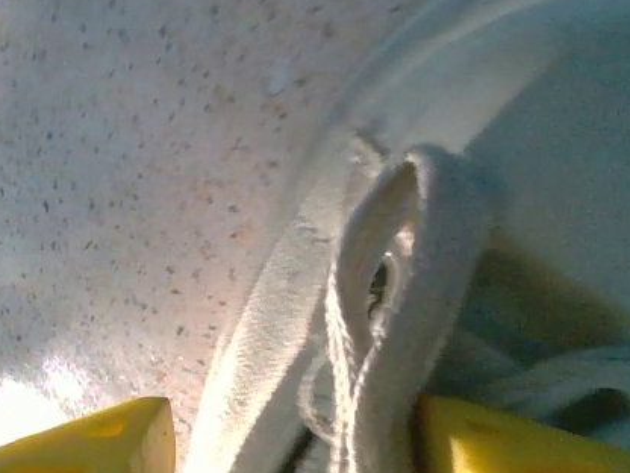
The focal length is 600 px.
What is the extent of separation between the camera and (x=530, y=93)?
106 millimetres

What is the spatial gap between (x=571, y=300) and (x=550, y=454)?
0.123 ft

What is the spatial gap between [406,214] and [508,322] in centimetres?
2.9

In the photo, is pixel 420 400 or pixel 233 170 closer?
pixel 420 400

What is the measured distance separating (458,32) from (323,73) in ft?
0.12

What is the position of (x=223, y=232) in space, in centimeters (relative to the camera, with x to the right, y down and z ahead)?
(-2.8, -0.1, 17.9)

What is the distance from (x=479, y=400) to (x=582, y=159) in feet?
0.15

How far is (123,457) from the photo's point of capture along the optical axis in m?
0.07

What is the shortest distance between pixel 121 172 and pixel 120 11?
5.1 centimetres

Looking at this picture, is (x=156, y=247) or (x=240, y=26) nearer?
(x=240, y=26)

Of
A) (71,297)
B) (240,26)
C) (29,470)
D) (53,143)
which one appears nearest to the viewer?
(29,470)

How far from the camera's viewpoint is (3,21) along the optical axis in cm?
20.1

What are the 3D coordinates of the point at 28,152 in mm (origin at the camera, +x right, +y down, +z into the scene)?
(-108, -32, 216)

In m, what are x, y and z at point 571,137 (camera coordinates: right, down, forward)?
(0.045, -0.018, 0.105)

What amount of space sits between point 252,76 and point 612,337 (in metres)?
0.10

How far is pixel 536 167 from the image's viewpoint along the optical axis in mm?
105

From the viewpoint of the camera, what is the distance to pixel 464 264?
9.0 cm

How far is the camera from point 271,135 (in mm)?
159

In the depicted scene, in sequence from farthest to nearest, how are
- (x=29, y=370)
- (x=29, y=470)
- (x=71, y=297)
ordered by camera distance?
1. (x=29, y=370)
2. (x=71, y=297)
3. (x=29, y=470)

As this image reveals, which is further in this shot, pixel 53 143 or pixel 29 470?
pixel 53 143

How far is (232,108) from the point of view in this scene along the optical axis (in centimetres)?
16.3

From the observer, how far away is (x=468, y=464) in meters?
0.07

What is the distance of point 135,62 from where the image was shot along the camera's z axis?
17.6 cm
